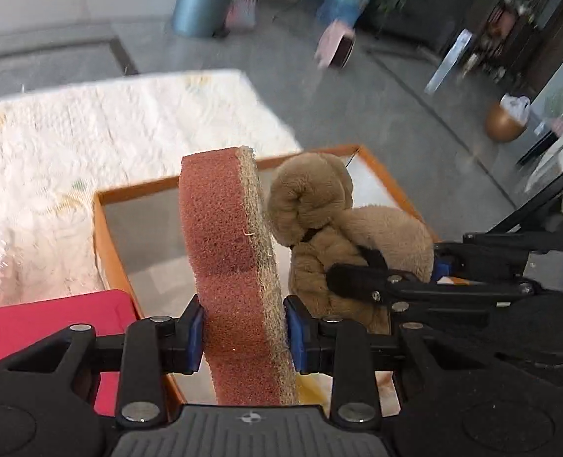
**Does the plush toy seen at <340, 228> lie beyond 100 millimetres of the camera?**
Yes.

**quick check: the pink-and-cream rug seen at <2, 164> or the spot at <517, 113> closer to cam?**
the pink-and-cream rug seen at <2, 164>

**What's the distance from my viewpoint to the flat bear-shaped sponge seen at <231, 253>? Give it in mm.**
Its depth is about 129 millimetres.

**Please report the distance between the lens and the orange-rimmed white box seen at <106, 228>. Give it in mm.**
Depth: 210 millimetres.

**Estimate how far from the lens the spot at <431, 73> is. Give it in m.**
Roughly 2.437 metres from the viewpoint.

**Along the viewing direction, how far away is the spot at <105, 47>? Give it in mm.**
The spot at <105, 47> sits about 1179 millimetres away.

